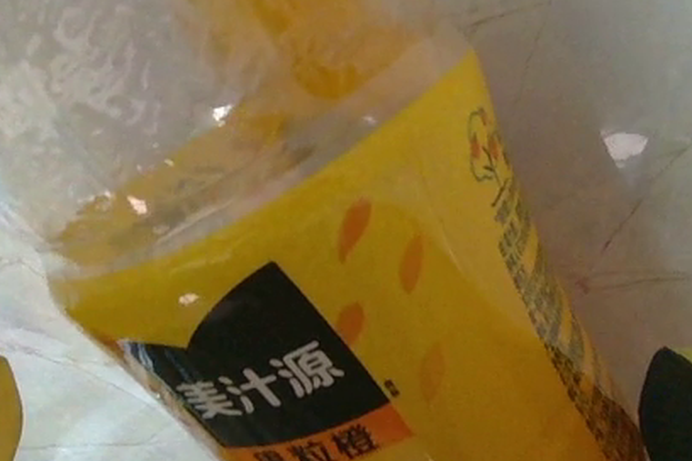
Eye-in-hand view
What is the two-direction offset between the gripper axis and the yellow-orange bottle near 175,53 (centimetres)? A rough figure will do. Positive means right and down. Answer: (-3, -3)
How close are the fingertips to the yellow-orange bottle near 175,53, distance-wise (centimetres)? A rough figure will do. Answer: 6
